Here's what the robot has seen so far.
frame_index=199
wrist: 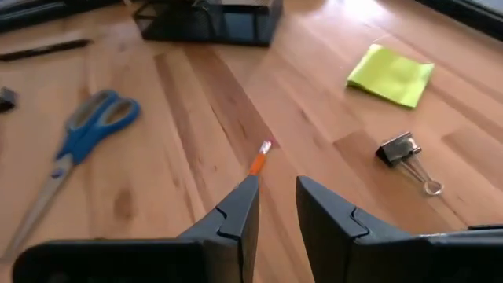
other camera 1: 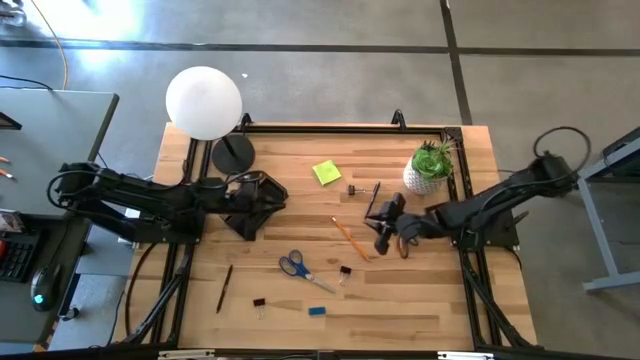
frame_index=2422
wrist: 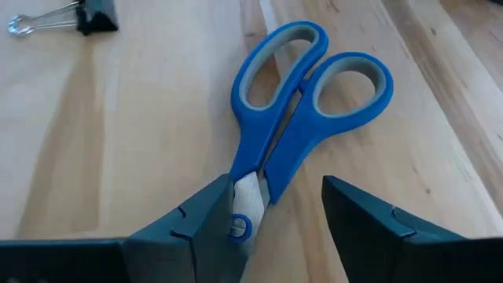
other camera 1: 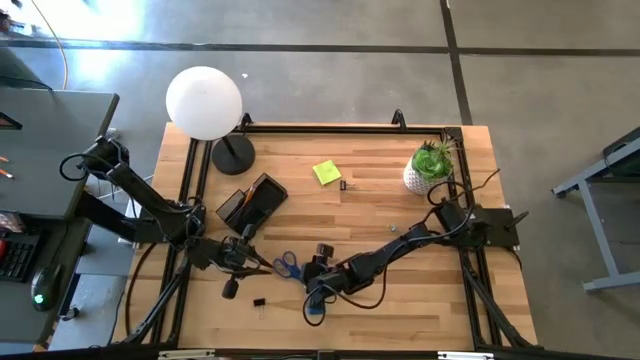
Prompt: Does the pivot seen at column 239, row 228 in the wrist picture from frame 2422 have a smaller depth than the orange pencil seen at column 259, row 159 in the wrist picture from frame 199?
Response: Yep.

